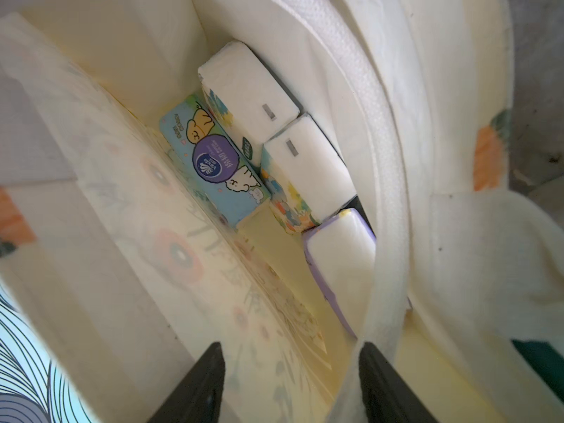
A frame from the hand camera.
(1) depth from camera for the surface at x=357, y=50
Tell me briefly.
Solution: The camera is 9.5 centimetres from the surface at x=357, y=50.
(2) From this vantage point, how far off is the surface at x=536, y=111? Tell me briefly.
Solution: 10.3 centimetres from the camera.
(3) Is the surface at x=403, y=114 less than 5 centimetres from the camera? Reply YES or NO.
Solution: NO
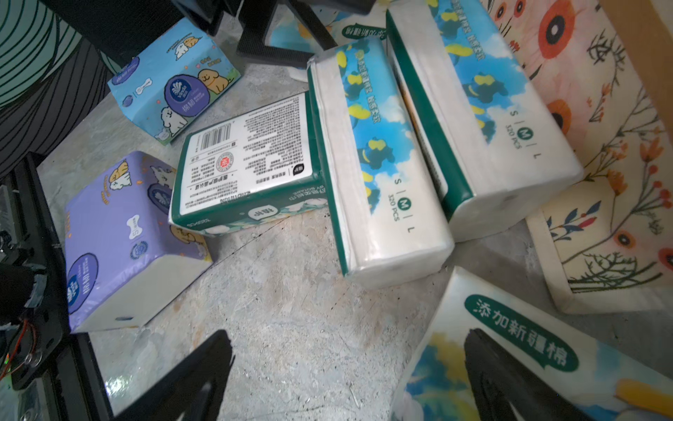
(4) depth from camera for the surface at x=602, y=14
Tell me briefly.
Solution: The camera is 12.9 centimetres from the surface at x=602, y=14.
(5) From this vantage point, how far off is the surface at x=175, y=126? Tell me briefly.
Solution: 30.3 centimetres from the camera.
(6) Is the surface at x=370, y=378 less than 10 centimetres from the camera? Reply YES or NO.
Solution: NO
